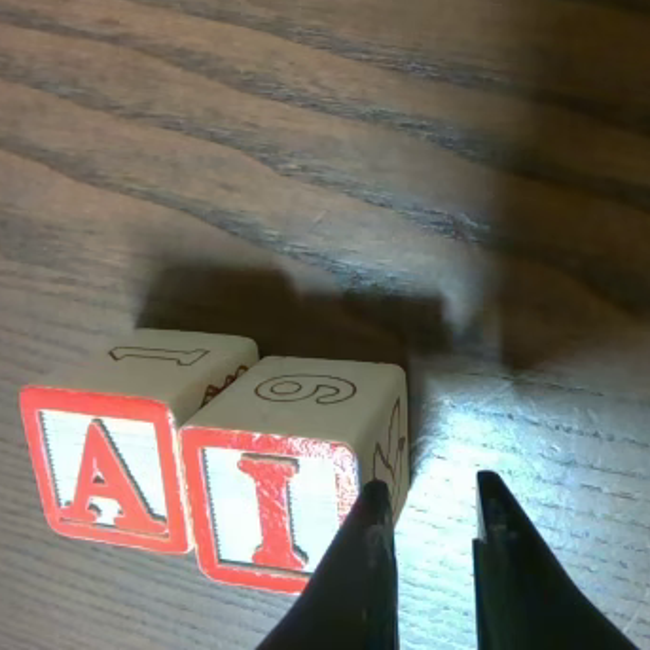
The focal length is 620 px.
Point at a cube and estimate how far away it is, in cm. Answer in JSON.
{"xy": [108, 406], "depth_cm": 9.8}
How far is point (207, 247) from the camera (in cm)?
12.0
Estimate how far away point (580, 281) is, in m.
0.10
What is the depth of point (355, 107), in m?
0.10
